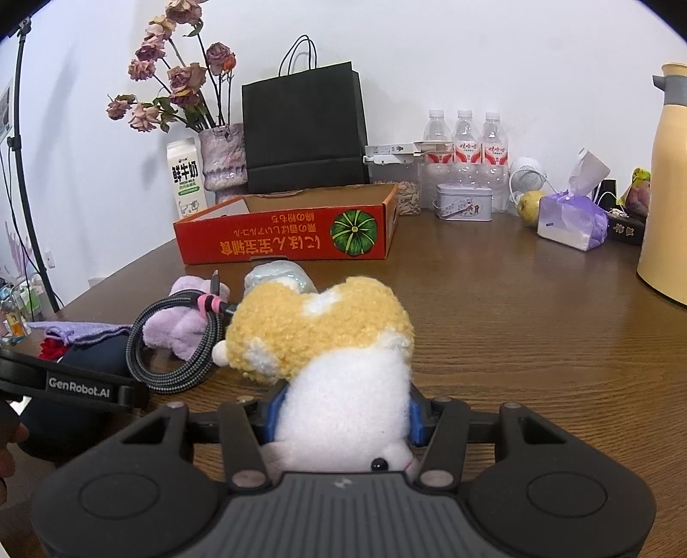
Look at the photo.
How far off is the vase located at (x=223, y=159) from whoever took this picture? [centimeters] Tell me briefly.
Answer: I'd say 60.4 cm.
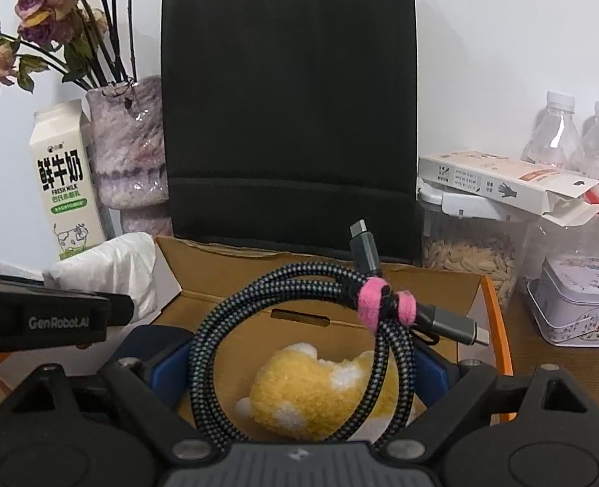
How far off is the tin located at (x=588, y=300) from whoever took this picture? [centimeters] Tell me briefly.
Answer: I'd say 24.4 cm.
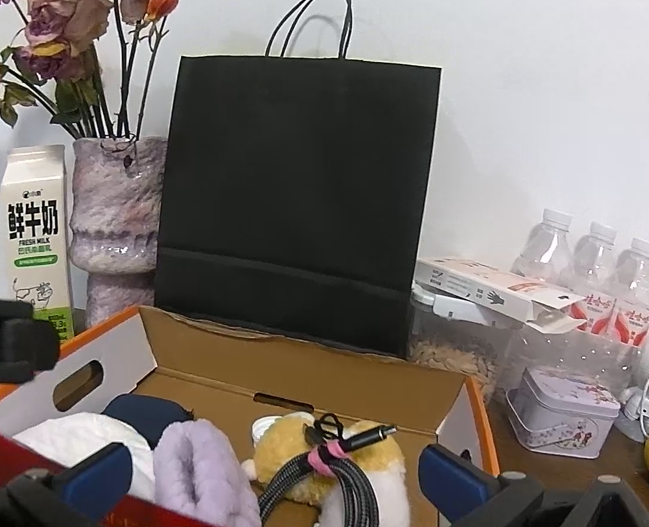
How far off is point (x=102, y=128) from whoever took this picture? [centimeters] Tell me briefly.
Answer: I'd say 39.5 cm.
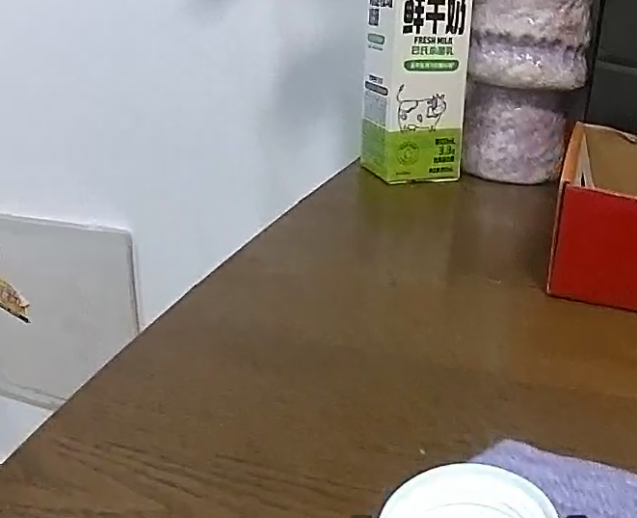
How far off is point (x=103, y=396) from whoever took this picture? [centimeters] Tell me briefly.
Answer: I'd say 31.5 cm.
